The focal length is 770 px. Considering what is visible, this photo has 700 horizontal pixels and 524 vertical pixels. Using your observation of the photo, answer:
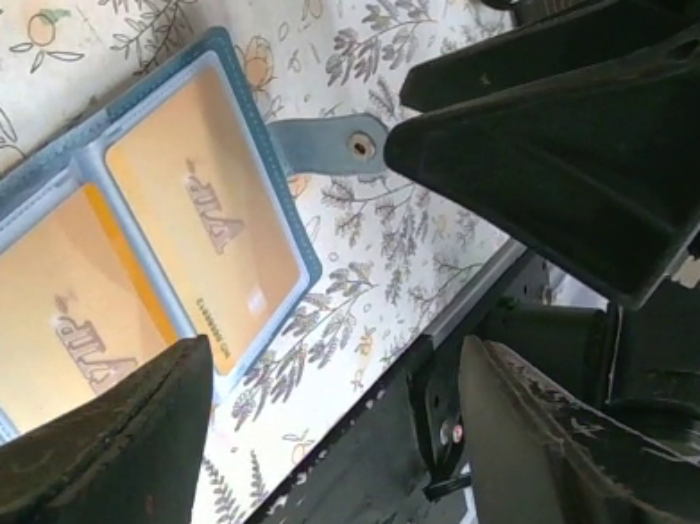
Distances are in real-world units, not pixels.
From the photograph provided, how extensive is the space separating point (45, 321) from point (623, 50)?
0.602 feet

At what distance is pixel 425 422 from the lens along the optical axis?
1.273ft

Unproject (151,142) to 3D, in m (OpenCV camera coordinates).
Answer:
(-0.057, -0.034, 0.220)

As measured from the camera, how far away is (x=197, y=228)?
237 mm

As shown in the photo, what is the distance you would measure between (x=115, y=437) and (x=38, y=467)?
1.2 centimetres

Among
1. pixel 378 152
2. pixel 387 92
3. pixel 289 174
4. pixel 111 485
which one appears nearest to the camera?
pixel 111 485

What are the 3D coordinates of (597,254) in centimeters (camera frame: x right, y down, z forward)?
(6.5, -0.2, 20.4)

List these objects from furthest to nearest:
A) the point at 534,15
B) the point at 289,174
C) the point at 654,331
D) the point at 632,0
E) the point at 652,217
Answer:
the point at 534,15
the point at 654,331
the point at 289,174
the point at 632,0
the point at 652,217

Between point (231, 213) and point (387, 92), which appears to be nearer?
point (231, 213)

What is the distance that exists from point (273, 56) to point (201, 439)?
7.26 inches

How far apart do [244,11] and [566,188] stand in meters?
0.135

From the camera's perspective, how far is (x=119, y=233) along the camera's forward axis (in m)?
0.210

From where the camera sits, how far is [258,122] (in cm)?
26.1

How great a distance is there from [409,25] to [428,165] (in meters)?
0.190

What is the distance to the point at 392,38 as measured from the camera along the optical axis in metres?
0.362

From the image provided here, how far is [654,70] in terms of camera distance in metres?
0.178

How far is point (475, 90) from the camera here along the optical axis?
24.9 cm

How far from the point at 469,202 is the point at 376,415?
17.2cm

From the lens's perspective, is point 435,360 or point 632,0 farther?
point 435,360

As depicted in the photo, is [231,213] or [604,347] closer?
[231,213]

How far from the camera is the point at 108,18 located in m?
0.219

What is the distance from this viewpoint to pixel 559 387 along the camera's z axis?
0.397 m

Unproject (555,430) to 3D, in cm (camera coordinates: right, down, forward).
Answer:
(2.6, 2.1, 9.7)
